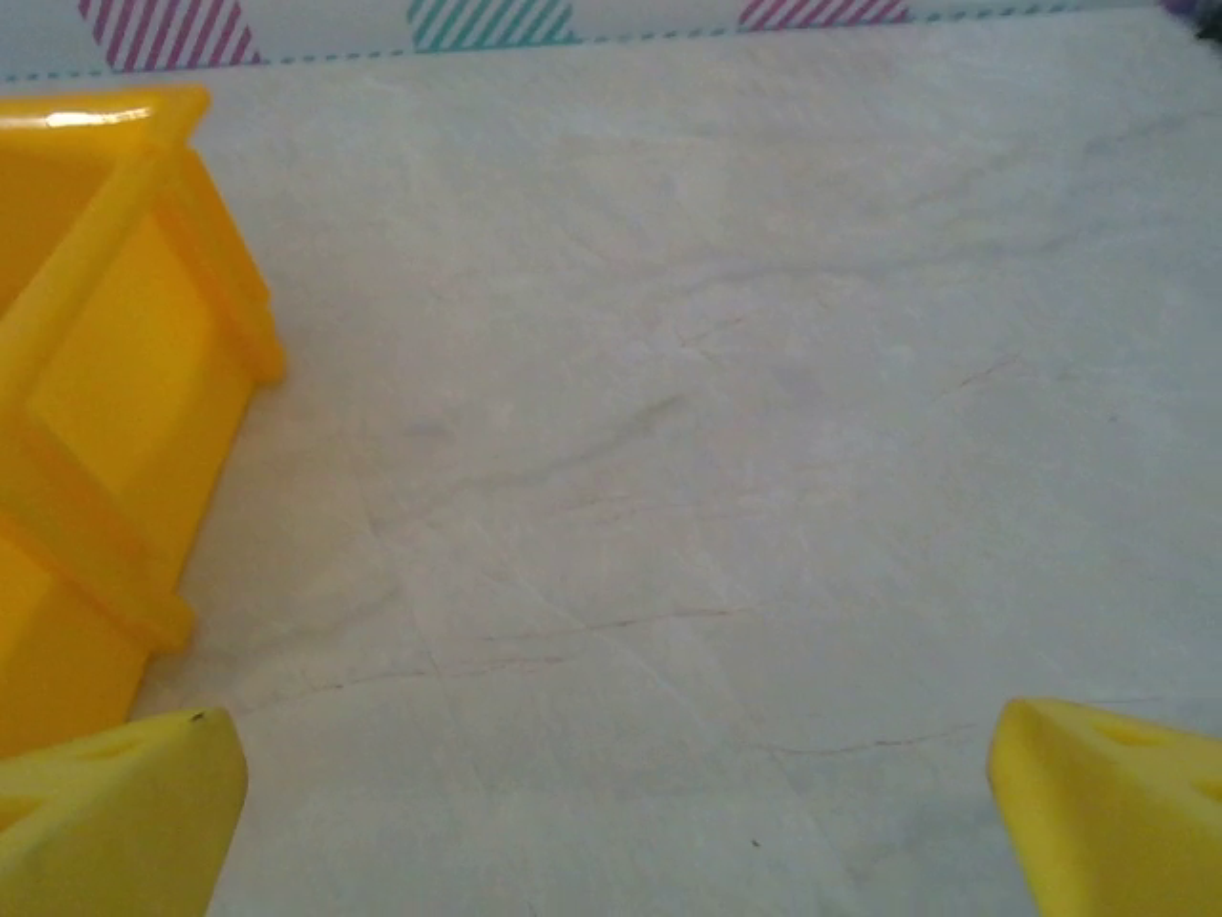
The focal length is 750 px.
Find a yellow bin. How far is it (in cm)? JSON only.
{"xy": [138, 333], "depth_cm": 17.4}
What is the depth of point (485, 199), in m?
0.294
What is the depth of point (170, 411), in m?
0.185
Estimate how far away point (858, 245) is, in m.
0.260
